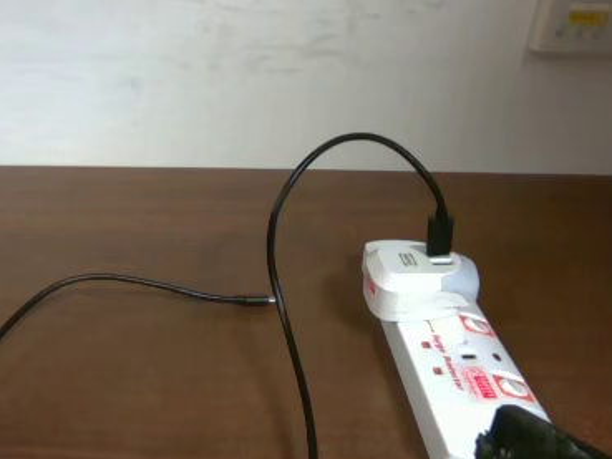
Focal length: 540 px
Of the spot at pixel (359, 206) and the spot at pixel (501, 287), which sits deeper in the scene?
spot at pixel (359, 206)
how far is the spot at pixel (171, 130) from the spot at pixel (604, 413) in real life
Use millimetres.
464
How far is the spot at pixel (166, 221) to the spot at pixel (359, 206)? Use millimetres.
196
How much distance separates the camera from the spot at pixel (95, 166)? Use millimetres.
596
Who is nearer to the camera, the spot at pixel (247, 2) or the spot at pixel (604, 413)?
spot at pixel (604, 413)
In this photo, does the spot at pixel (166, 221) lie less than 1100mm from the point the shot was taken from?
Yes.
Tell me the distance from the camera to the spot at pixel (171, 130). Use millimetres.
590
